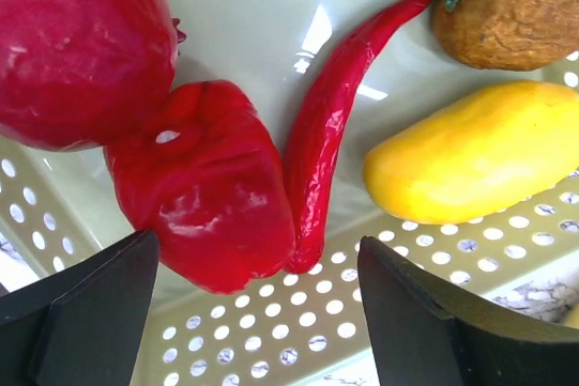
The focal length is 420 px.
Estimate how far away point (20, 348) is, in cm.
7.0
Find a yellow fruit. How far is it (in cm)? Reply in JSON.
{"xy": [497, 148], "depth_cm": 19.1}
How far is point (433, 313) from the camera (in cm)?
8.0
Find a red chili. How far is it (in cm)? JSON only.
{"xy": [310, 153], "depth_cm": 19.9}
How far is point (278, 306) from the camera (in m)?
0.221
